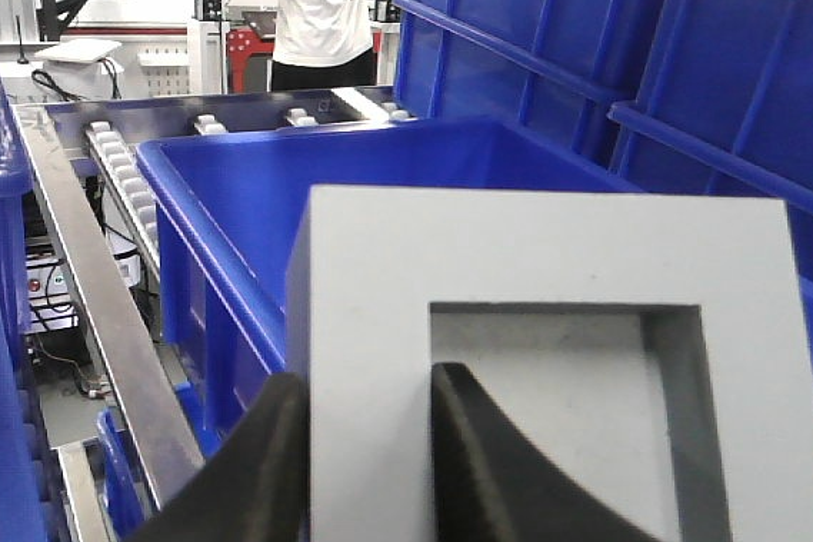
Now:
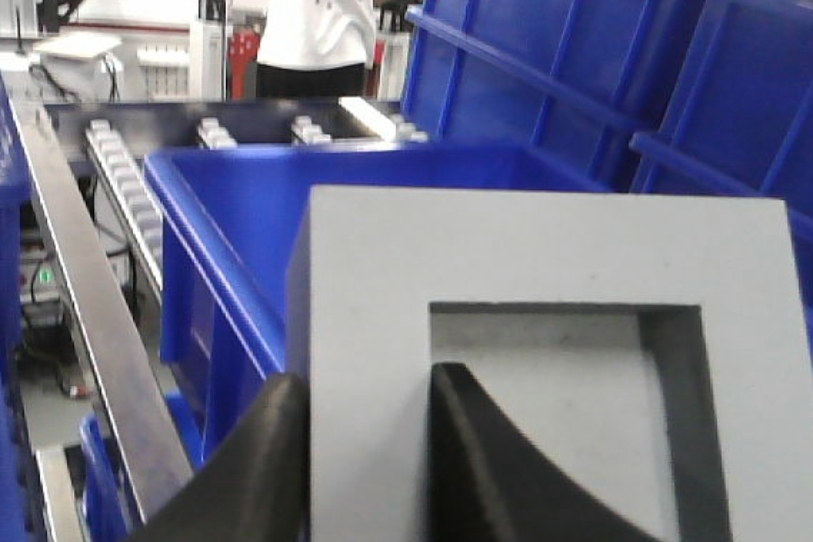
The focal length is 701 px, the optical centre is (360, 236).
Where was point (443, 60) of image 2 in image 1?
[431, 44]
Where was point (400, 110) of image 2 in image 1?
[393, 96]
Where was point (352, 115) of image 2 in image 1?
[344, 102]
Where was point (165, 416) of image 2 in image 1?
[168, 389]
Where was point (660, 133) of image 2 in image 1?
[637, 103]
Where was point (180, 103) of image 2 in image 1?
[177, 99]
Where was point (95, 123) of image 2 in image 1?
[95, 124]
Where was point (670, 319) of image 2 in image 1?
moved
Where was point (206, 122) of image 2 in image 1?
[203, 117]
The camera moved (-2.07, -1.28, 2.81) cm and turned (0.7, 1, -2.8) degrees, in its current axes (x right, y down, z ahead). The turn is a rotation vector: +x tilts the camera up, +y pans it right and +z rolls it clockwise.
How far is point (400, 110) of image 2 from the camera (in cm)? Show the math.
In image 1: (393, 96)
Lens distortion: small
With the camera's turn undone = (393, 96) rotated by (-0.7, -1, 2.8) degrees = (387, 106)
Parallax in x = 387 - 400 = -13 px
Pixels from centre = 387 - 360 = 27 px
Depth = (focal length * move right - pixels from centre * move ahead) / parallax = (701 * (-2.07) - 27 * 2.81) / (-13) = (-1451.07 - 75.87) / (-13) = -1526.94 / (-13) = 117.5 cm
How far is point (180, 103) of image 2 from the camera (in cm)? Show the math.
In image 1: (177, 99)
Lens distortion: small
With the camera's turn undone = (177, 99) rotated by (-0.7, -1, 2.8) degrees = (171, 98)
Parallax in x = 171 - 180 = -9 px, too small to triangulate
Estimated depth ≈ 102.0 cm
